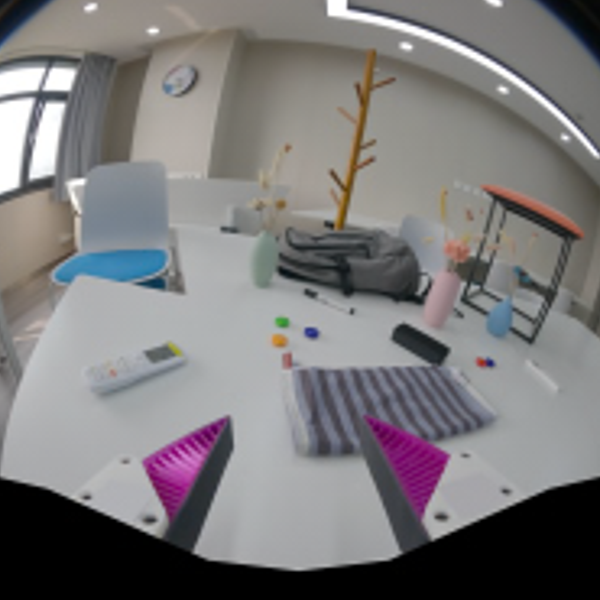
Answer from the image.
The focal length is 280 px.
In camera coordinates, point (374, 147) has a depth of 7.8 feet.
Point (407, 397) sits 1.4 feet from the camera.
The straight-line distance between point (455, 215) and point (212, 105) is 8.4 feet.
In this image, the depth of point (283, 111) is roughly 7.5 feet.
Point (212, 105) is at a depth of 6.5 feet.
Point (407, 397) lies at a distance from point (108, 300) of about 2.1 feet.
